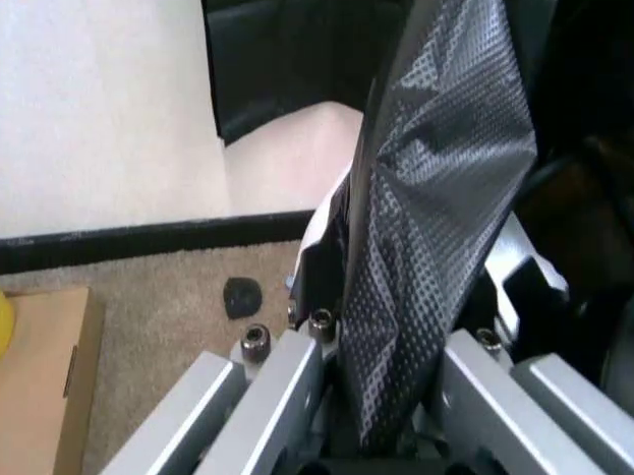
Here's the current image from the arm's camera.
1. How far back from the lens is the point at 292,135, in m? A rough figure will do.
About 0.49 m from the camera.
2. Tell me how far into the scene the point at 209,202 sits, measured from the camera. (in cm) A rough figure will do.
Looks like 52 cm.
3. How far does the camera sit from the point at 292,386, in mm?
72 mm, roughly.
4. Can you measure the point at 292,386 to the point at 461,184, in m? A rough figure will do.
Roughly 0.05 m in a straight line.
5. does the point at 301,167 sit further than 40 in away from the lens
No
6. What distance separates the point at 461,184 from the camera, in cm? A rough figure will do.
Maybe 8 cm.
